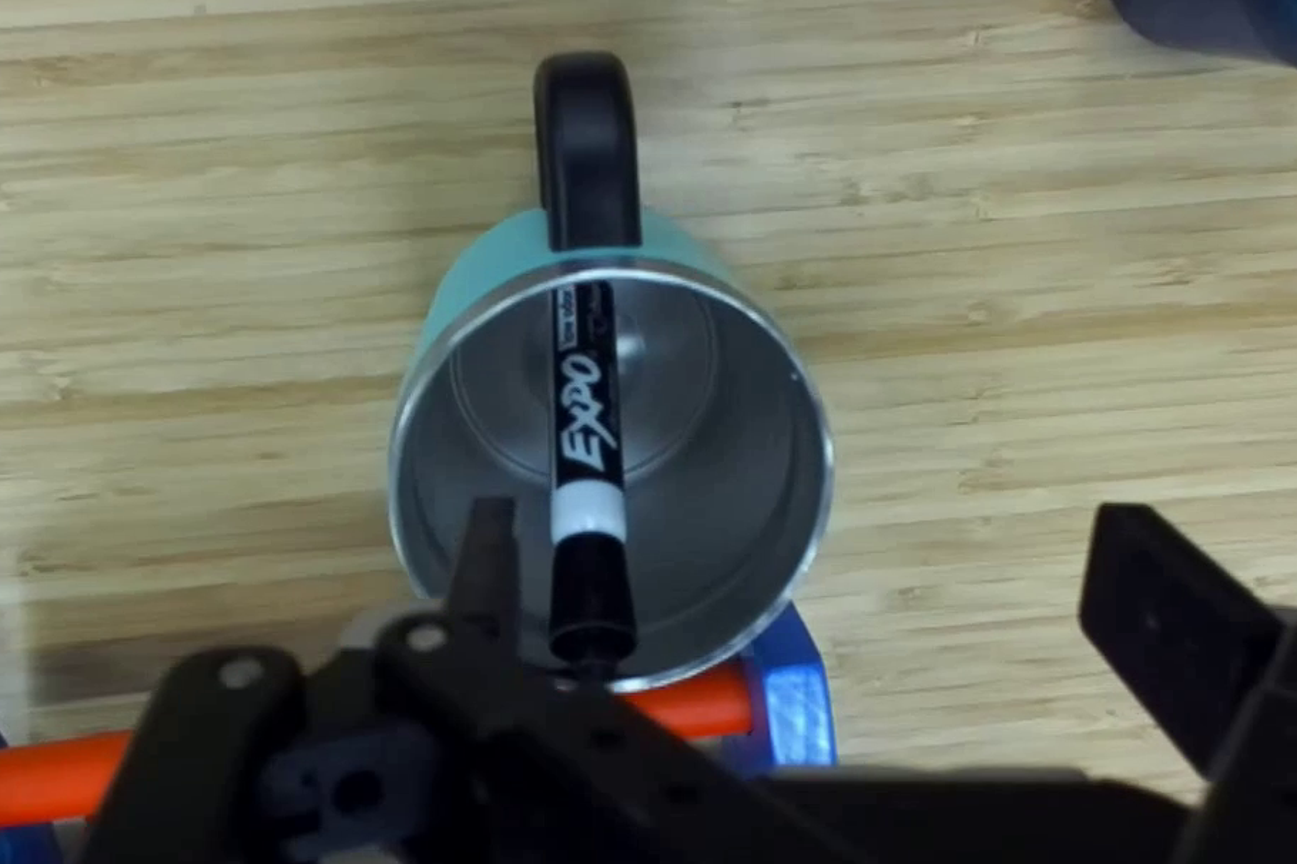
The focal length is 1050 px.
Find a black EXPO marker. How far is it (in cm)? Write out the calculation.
Location: (592, 595)
Edges: (553, 483), (623, 478)
Size in the image = √((623 − 553)² + (483 − 478)²) = 70 px
Physical size ≈ 1.5 cm
Depth = focal length × physical size ÷ size in the image = 1050 × 1.5 ÷ 70 = 22.5 cm
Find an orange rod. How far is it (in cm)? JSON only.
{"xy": [34, 784], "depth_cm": 26.3}
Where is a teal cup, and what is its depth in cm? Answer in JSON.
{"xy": [724, 435], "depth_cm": 27.4}
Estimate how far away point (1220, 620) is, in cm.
12.7
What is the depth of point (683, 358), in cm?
29.8
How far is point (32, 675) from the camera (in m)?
0.332
